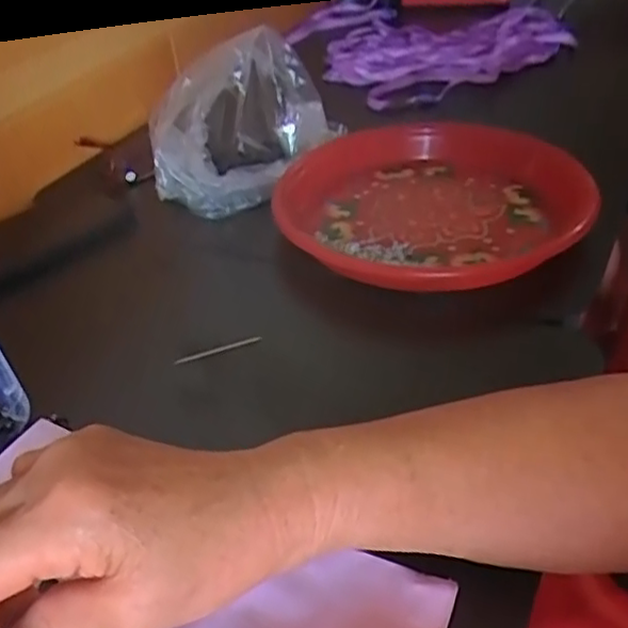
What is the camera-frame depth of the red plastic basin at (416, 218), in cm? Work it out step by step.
Edges: (271, 206), (601, 206)
Actual size across the view ≈ 25.2 cm
Size in the image = 601 - 271 = 330 px
Focal length ≈ 680 px
Distance = focal length * actual size / size in the image = 680 * 25.2 / 330 = 51.9 cm
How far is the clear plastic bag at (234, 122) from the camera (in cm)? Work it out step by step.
Edges: (157, 194), (305, 68)
Actual size across the view ≈ 16.0 cm
Size in the image = sqrt((305 - 157)^2 + (194 - 68)^2) = 194 px
Distance = focal length * actual size / size in the image = 680 * 16.0 / 194 = 56.1 cm
